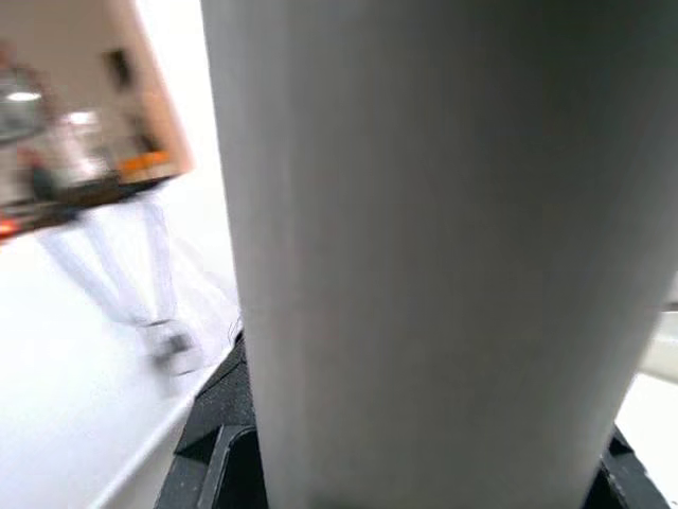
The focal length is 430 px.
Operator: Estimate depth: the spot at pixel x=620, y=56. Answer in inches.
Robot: 1.4 in.
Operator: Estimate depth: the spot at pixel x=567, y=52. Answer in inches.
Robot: 1.4 in.
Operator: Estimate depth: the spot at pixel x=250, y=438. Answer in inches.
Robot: 2.5 in.
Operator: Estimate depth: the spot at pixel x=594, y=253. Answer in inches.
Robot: 1.7 in.
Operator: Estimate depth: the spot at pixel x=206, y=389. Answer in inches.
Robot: 2.9 in.
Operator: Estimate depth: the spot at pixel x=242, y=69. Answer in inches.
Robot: 1.7 in.
